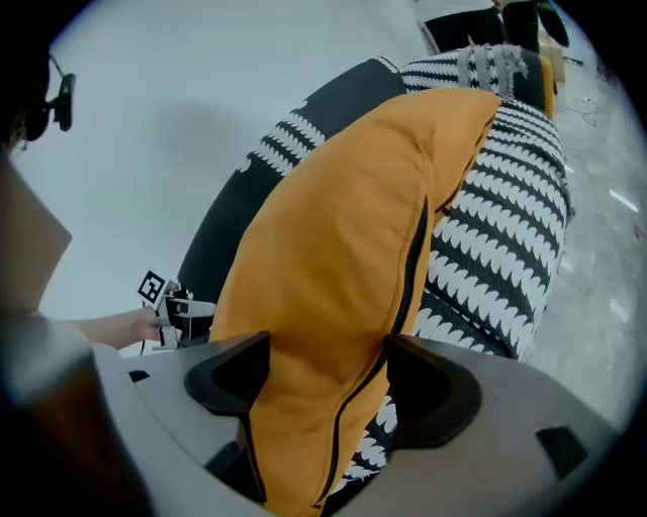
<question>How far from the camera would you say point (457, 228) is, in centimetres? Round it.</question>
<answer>17</answer>
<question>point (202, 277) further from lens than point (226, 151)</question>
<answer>Yes.</answer>
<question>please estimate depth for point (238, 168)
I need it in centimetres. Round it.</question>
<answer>38</answer>
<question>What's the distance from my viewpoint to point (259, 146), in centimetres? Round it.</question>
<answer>37</answer>
